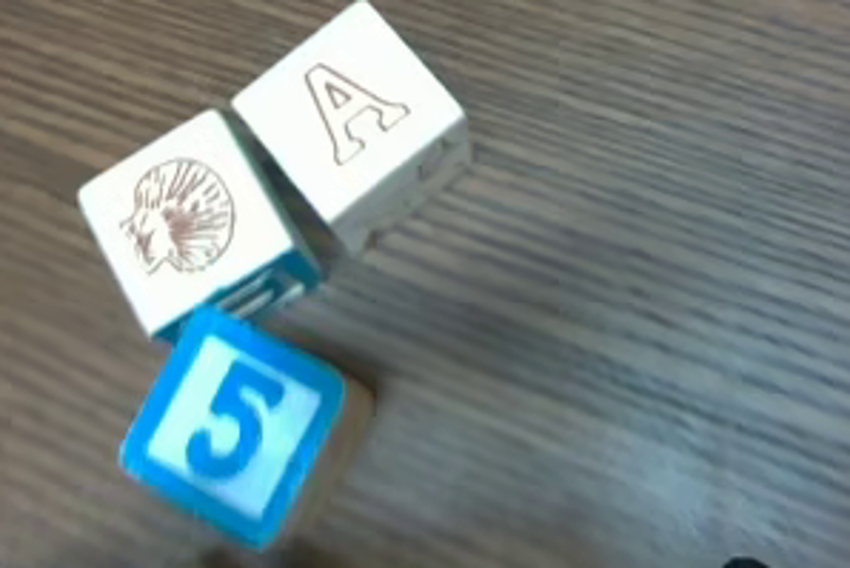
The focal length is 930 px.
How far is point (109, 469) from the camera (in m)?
0.184
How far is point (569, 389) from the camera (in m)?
0.175
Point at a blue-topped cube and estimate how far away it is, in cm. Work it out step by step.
Pixel: (246, 429)
Opposite edges: (202, 514), (290, 347)
Size in the image = √((290 - 202)² + (514 - 347)²) = 189 px
Physical size ≈ 3.0 cm
Distance = focal length · physical size / size in the image = 930 · 3.0 / 189 = 14.8 cm
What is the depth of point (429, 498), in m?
0.174
